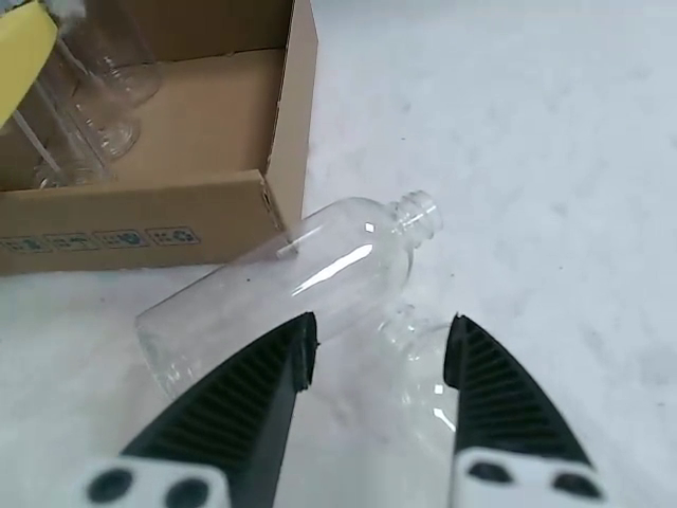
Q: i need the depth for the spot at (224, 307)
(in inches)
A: ~7.7 inches
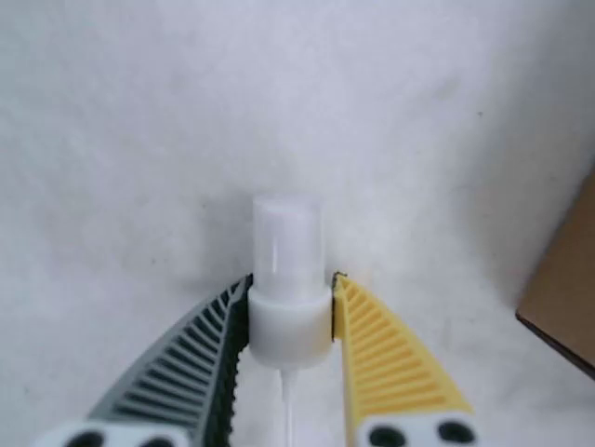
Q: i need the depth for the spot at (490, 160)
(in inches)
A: ~4.9 inches
